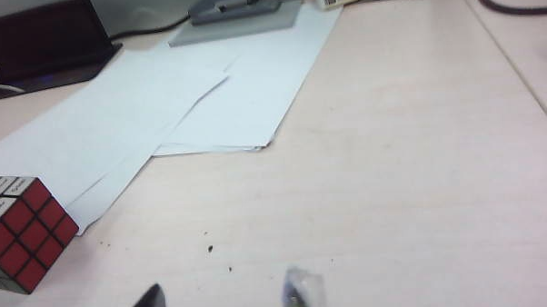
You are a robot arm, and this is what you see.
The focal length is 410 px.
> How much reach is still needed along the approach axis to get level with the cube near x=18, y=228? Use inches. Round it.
5
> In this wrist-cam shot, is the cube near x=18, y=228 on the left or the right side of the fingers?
left
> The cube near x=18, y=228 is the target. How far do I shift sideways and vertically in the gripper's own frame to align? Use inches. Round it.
6 left / 5 down
